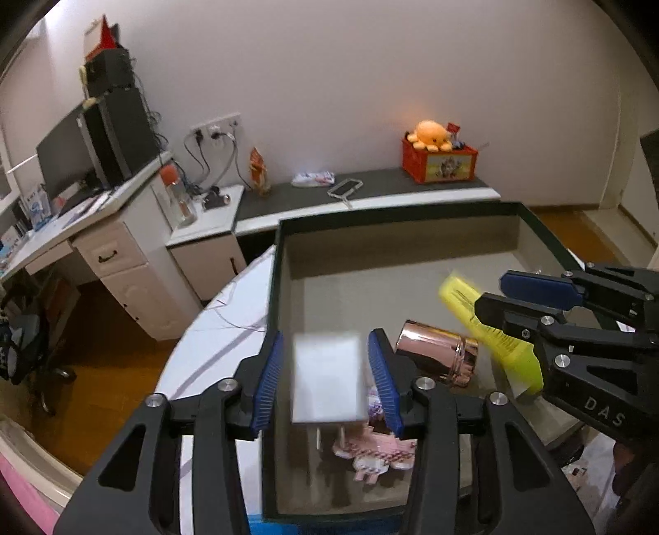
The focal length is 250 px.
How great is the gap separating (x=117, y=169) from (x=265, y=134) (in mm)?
655

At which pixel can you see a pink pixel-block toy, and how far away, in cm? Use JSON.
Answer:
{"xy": [378, 452], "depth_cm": 11.0}

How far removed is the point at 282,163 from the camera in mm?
1103

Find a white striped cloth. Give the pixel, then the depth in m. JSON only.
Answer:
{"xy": [214, 337], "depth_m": 0.211}

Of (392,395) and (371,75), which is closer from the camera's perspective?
(392,395)

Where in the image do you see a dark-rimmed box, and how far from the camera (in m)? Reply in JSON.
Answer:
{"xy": [395, 213], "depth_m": 0.231}

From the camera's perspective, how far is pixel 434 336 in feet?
0.458

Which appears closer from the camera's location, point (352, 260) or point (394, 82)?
point (352, 260)

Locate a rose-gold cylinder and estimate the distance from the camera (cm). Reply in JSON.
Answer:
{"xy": [437, 350], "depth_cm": 13.3}

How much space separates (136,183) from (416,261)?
3.007 feet

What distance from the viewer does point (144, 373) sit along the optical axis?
3.033ft

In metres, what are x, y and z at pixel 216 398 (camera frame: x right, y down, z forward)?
(-0.033, 0.039, 0.066)

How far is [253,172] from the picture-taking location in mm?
1006

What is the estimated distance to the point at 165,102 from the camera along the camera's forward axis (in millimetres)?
779

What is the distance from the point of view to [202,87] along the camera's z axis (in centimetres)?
78.3

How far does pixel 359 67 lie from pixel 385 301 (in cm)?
109.2

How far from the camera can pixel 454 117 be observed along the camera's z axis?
3.292ft

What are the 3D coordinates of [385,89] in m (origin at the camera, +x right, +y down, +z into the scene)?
(0.278, -0.813, 0.905)

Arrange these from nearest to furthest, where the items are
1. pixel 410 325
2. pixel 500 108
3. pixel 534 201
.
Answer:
pixel 410 325 → pixel 500 108 → pixel 534 201

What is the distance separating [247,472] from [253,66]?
1198 millimetres

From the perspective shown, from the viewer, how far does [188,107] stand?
82.8 centimetres

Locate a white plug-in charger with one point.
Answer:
(328,378)
